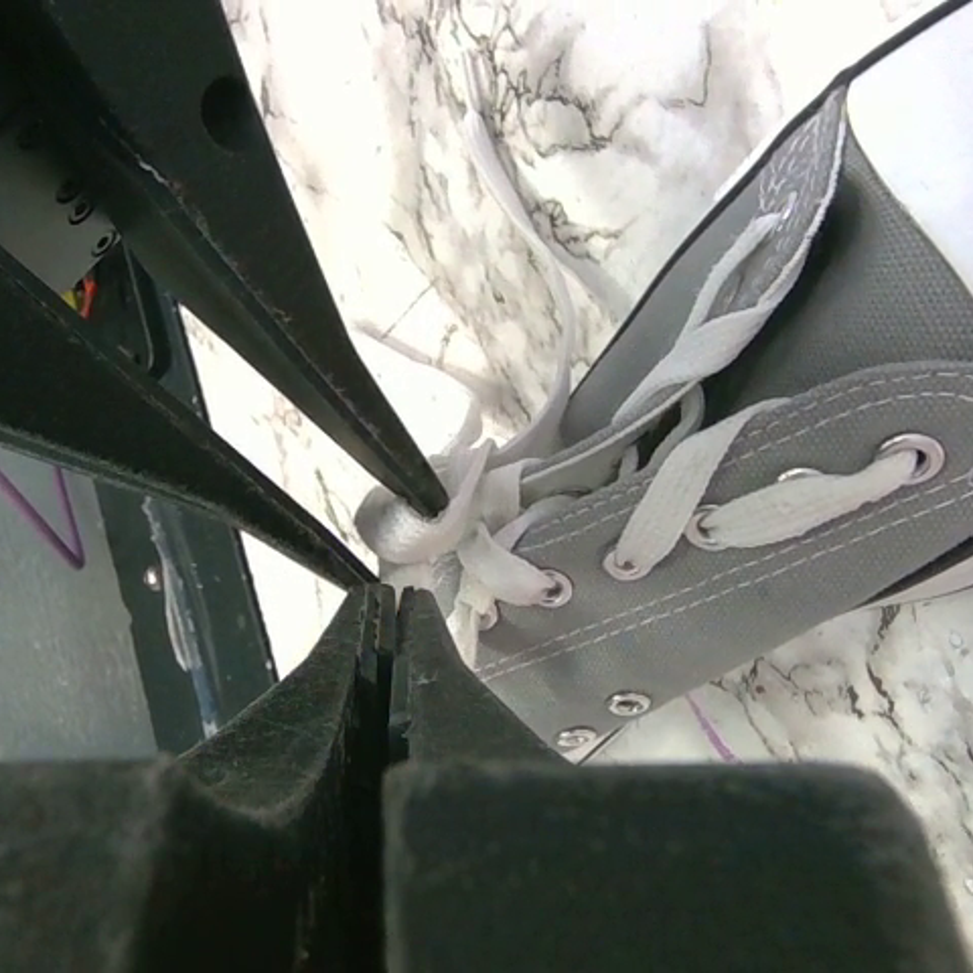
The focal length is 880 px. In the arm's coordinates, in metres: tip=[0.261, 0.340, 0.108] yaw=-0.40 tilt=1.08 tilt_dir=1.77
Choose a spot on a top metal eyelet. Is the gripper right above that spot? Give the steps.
Top metal eyelet: at (917, 444)
Going straight down, the gripper lands at: (492, 587)
Error right in the picture: about 0.065 m
Error up in the picture: about 0.026 m
Picture right, in the arm's axes = (cos(yaw), sin(yaw)) = (cos(-0.40), sin(-0.40)) = (0.921, -0.389)
Picture up, in the arm's axes = (-sin(yaw), cos(yaw)) = (0.389, 0.921)
Move = error right * picture right + error up * picture up = 0.065 * (0.921, -0.389) + 0.026 * (0.389, 0.921) = (0.070, -0.001) m
Target = tip + move = (0.261, 0.340) + (0.070, -0.001) = (0.331, 0.339) m
Length of the move = sqrt(0.070^2 + (-0.001)^2) = 0.070 m
Lined up (within 0.02 m)? 0.070 >= 0.02, so no
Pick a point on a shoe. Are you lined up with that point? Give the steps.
Shoe: at (941, 359)
Going straight down, the gripper lands at: (492, 587)
Error right in the picture: about 0.068 m
Error up in the picture: about 0.039 m
Picture right, in the arm's axes = (cos(yaw), sin(yaw)) = (cos(-0.40), sin(-0.40)) = (0.921, -0.389)
Picture up, in the arm's axes = (-sin(yaw), cos(yaw)) = (0.389, 0.921)
Move = error right * picture right + error up * picture up = 0.068 * (0.921, -0.389) + 0.039 * (0.389, 0.921) = (0.078, 0.009) m
Target = tip + move = (0.261, 0.340) + (0.078, 0.009) = (0.339, 0.349) m
Length of the move = sqrt(0.078^2 + 0.009^2) = 0.079 m
Lined up (within 0.02 m)? 0.079 >= 0.02, so no
